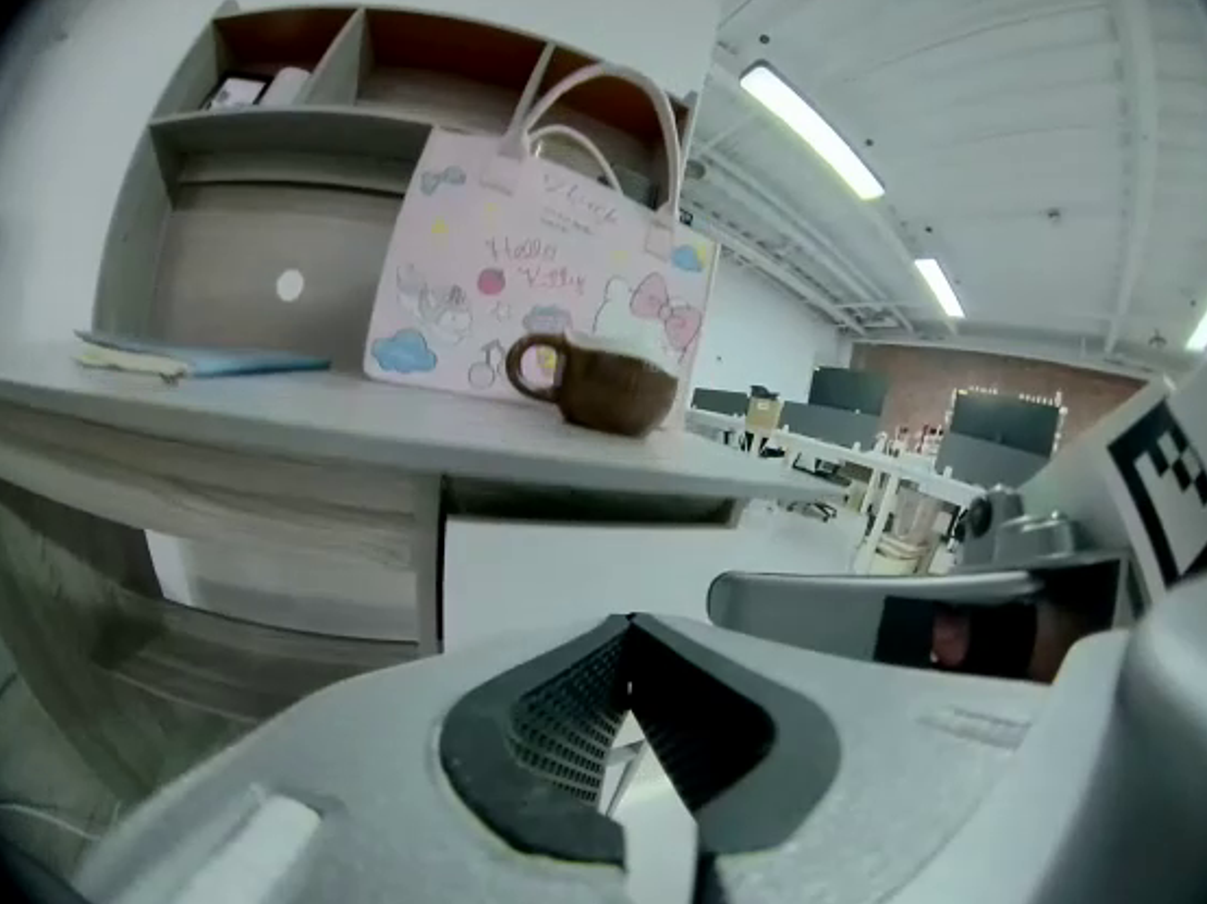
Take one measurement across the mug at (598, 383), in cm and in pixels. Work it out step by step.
Real size ≈ 12.9 cm
Edge pixels: (505, 360), (672, 402)
Size in pixels = √((672 - 505)² + (402 - 360)²) = 172 px
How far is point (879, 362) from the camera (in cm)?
436.5
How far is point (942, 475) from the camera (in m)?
1.477
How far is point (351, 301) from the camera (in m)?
0.381
